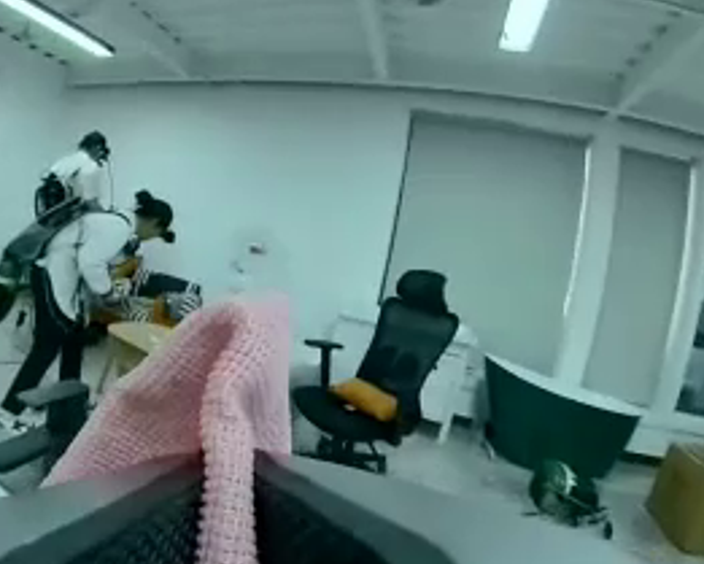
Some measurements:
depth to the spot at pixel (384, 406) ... 1.93 metres.
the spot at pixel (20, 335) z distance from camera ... 2.61 metres.
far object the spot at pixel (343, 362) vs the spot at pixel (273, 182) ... The spot at pixel (273, 182).
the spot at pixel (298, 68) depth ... 3.37 metres.
